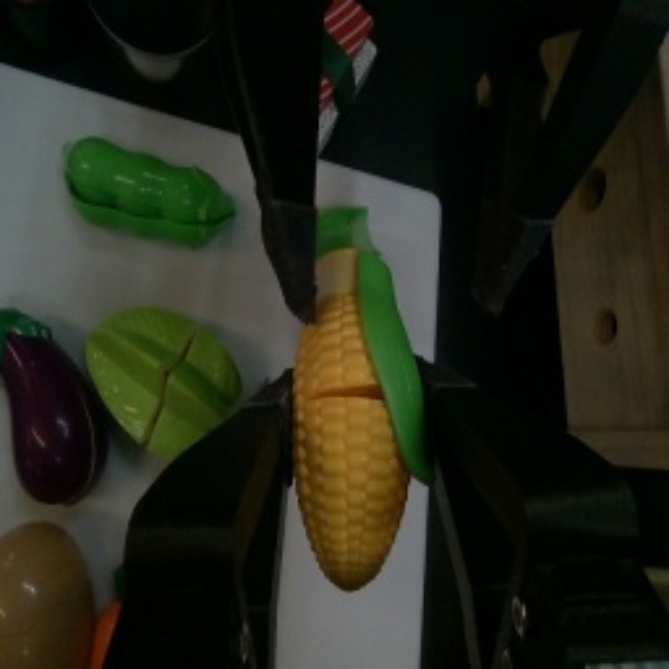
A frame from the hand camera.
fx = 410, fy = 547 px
How far into the scene is the point at (584,456), counting from the camera? I need it in centimetres. Just the number.
8
How much more distant from the viewpoint is the point at (165,116) than the point at (84,476)? I need it in centimetres. Just the number.
6
checking depth order, the point at (652,197) or the point at (131,555) nearer the camera?
point at (131,555)
Need to know the nearer one: the point at (194,126) or the point at (565,644).
point at (565,644)
